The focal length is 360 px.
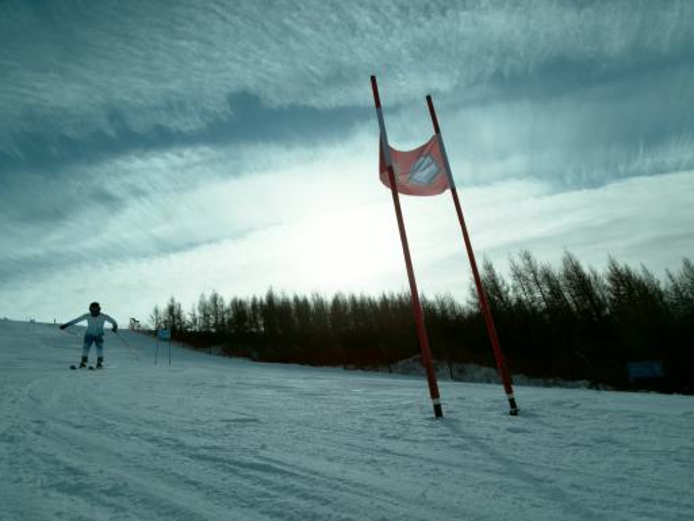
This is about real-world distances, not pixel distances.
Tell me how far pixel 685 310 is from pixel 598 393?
39.2m

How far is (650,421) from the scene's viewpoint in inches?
154

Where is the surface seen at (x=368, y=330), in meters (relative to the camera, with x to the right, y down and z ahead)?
(3.64, 10.79, 55.00)

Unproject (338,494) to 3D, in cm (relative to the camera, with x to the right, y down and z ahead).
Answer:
(-4, 158, 245)

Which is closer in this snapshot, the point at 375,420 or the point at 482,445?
the point at 482,445

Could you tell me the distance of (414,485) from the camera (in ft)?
8.42

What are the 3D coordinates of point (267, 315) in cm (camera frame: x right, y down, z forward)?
(-1402, 1016, 6714)

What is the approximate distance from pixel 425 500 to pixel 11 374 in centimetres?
1322

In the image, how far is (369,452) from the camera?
3.33 m

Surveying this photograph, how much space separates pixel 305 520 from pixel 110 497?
137 cm

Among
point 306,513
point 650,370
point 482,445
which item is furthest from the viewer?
point 650,370

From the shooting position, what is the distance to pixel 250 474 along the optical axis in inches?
113

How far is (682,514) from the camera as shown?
1925 mm

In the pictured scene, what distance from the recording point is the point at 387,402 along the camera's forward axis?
603 cm

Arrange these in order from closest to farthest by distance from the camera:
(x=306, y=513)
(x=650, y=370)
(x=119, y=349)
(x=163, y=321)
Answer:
1. (x=306, y=513)
2. (x=650, y=370)
3. (x=119, y=349)
4. (x=163, y=321)

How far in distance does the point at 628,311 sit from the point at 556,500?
44.9 m

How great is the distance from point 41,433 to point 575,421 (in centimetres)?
599

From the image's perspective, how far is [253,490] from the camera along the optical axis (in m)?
2.57

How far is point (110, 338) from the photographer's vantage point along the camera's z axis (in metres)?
42.3

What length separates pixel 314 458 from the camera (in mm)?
3222

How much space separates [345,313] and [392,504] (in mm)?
62414

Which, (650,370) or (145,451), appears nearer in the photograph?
(145,451)

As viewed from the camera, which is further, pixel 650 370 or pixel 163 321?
pixel 163 321
